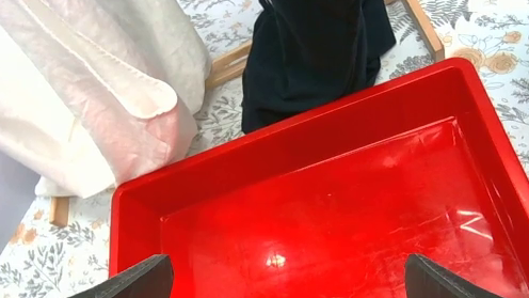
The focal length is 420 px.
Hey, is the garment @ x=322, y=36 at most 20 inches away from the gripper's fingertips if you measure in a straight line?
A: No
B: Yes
B: Yes
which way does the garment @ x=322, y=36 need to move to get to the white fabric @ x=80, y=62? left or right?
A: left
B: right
A: left
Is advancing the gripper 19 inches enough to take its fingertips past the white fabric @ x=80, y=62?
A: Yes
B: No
A: Yes
